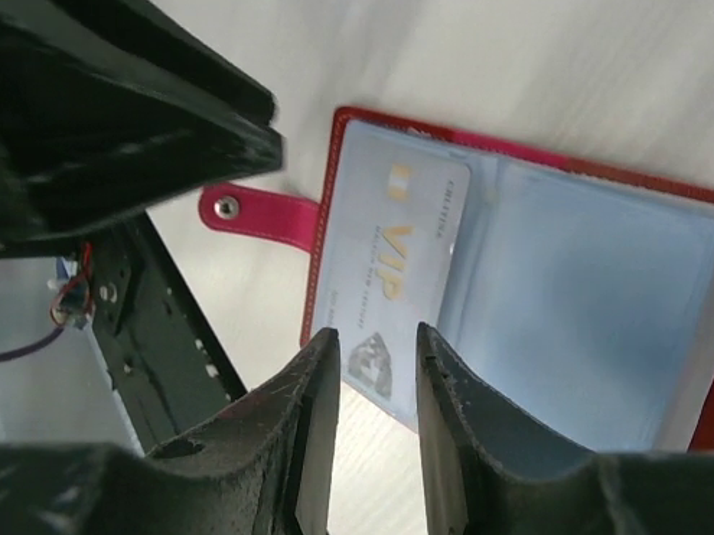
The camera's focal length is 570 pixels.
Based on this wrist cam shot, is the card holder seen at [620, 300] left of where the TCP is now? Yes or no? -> no
